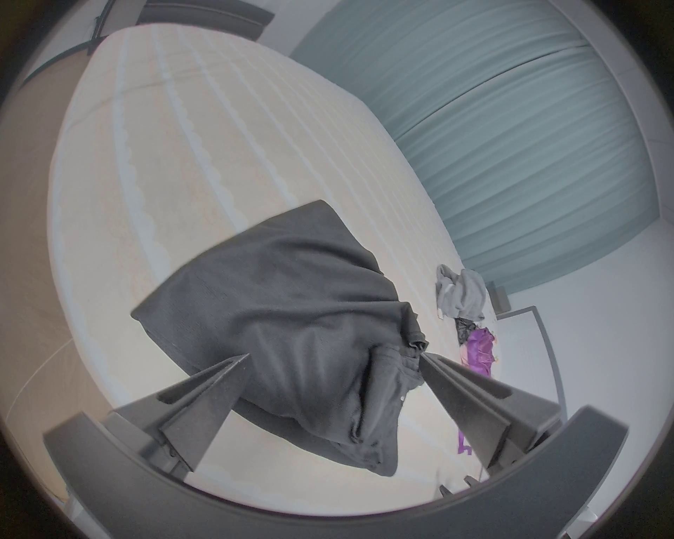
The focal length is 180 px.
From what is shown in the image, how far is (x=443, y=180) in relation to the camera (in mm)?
1226

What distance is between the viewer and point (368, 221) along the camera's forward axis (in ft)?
1.06

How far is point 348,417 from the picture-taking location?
0.14 metres

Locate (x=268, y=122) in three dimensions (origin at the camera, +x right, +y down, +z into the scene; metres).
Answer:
(-0.108, -0.237, 0.232)

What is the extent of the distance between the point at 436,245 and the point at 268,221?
0.69m

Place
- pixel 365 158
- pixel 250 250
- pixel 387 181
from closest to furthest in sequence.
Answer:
1. pixel 250 250
2. pixel 365 158
3. pixel 387 181

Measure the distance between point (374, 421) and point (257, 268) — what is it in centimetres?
17.4

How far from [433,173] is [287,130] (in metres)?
1.41

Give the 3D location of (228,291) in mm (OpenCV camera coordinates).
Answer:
(-76, 15, 117)

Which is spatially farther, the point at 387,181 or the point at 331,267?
the point at 387,181

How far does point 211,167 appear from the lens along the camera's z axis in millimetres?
147

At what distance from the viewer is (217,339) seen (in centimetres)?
10.3

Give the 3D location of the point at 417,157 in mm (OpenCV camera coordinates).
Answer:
(650, -905, 1243)

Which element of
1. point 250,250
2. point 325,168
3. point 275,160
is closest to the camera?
point 250,250

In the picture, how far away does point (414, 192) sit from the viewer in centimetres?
74.9

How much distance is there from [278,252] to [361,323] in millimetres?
116

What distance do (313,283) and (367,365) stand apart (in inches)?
4.20

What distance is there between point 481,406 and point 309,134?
1.353 feet

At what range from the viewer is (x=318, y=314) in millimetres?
162

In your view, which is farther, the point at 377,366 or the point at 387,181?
the point at 387,181

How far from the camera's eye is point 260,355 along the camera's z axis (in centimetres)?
11.7

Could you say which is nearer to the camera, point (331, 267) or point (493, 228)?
point (331, 267)

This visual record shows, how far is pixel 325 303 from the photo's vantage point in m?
0.17
